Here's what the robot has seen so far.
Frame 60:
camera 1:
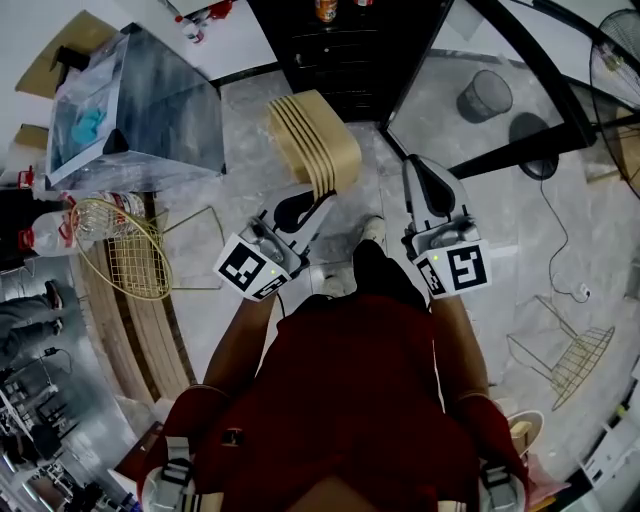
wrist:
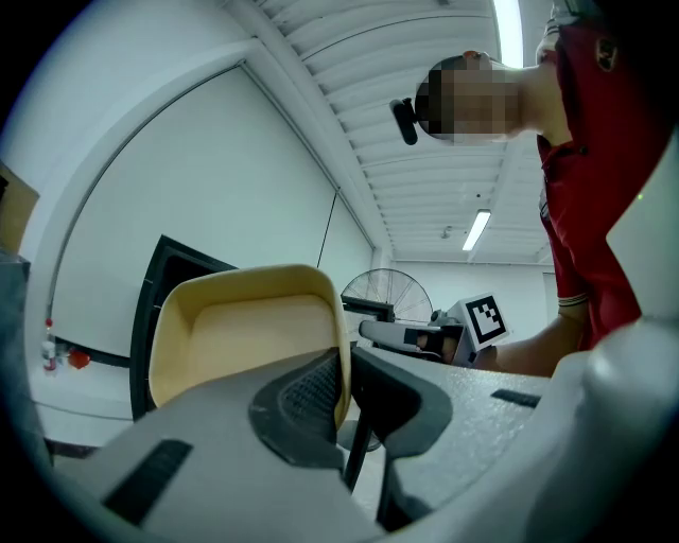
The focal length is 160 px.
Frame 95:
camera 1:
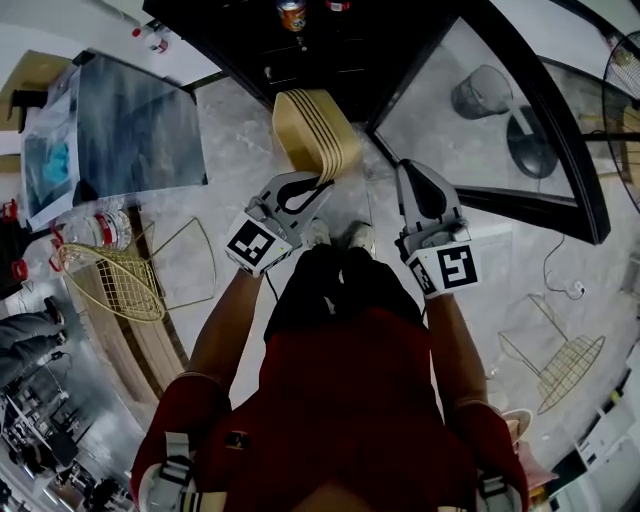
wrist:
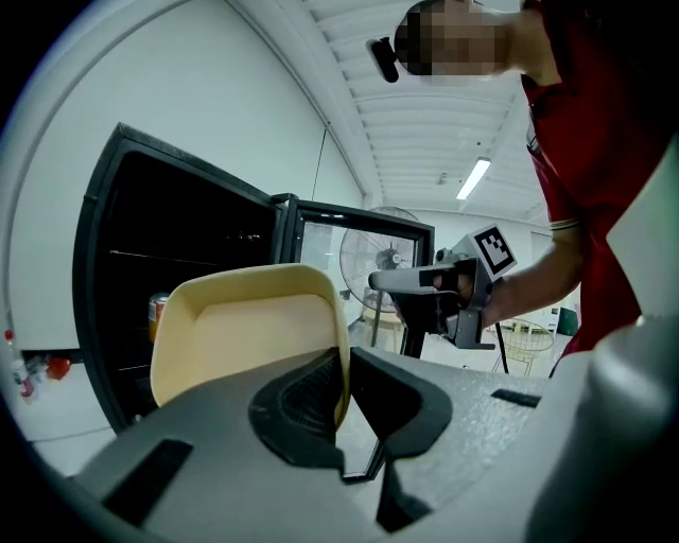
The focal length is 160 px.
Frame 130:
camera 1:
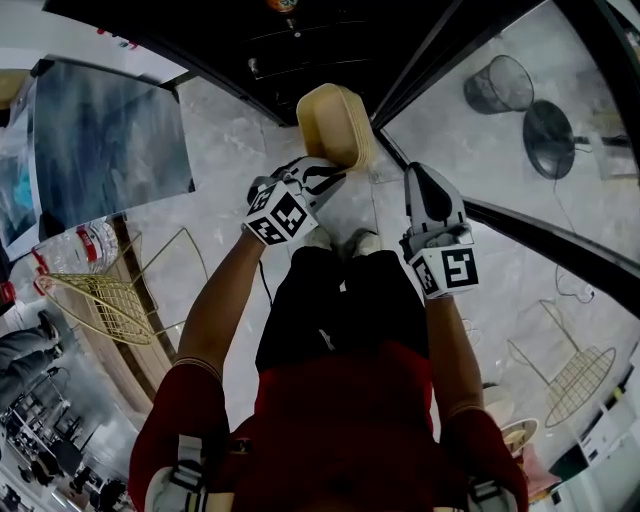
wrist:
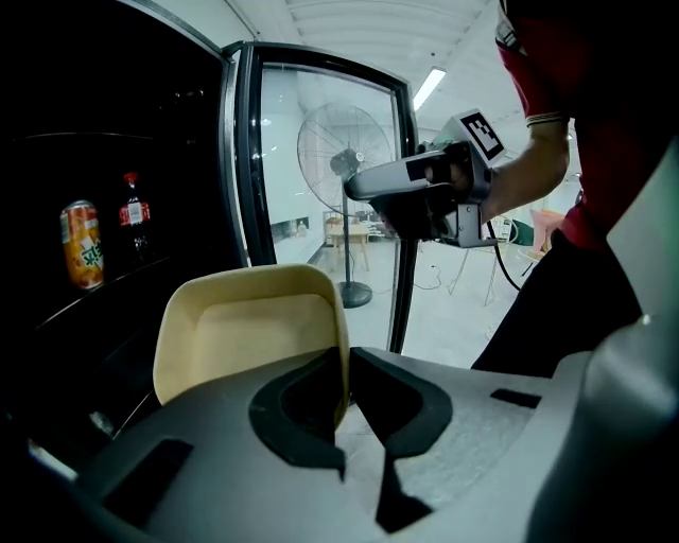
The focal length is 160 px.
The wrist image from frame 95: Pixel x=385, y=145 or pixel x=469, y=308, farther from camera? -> pixel x=385, y=145
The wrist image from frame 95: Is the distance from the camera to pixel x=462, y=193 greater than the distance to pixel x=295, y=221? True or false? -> true
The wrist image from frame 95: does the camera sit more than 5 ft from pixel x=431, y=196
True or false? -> true
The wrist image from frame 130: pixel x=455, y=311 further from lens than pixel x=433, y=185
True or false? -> true
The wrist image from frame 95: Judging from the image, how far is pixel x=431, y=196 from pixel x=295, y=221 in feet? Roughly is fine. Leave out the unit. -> 14
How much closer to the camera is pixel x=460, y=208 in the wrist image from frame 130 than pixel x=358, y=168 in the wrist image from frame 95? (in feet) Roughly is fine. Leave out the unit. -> 7
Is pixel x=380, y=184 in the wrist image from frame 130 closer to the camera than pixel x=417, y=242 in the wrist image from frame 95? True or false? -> true
